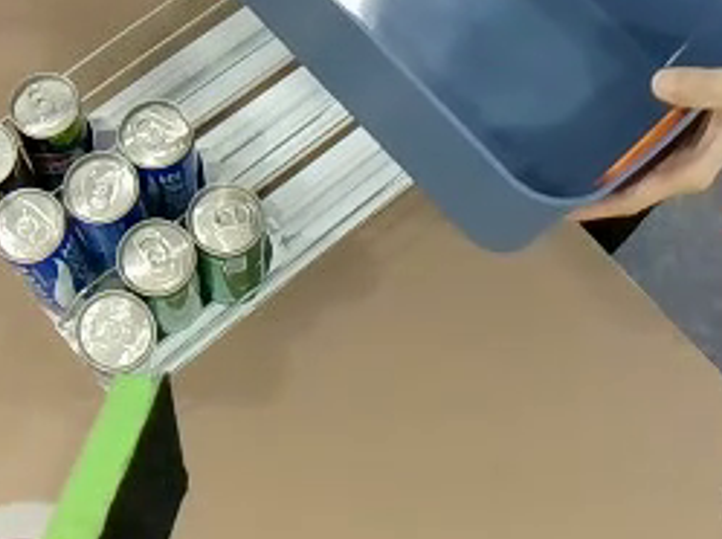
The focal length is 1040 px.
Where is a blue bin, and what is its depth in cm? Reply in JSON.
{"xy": [482, 1], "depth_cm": 66.9}
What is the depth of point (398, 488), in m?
0.746
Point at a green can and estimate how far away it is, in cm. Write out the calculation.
Location: (224, 218)
Edge pixels: (197, 252), (268, 234)
Apparent size = sqrt((268 - 197)^2 + (252 - 234)^2) = 73 px
Physical size: about 4.8 cm
Depth = focal length * physical size / apparent size = 1040 * 4.8 / 73 = 68.4 cm
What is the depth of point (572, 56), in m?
0.662
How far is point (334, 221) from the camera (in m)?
0.822
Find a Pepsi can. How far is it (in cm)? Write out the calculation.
Location: (102, 184)
Edge pixels: (72, 224), (139, 195)
Apparent size = sqrt((139 - 72)^2 + (224 - 195)^2) = 73 px
Physical size: about 4.9 cm
Depth = focal length * physical size / apparent size = 1040 * 4.9 / 73 = 69.8 cm
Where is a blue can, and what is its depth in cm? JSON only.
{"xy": [30, 233], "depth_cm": 64.4}
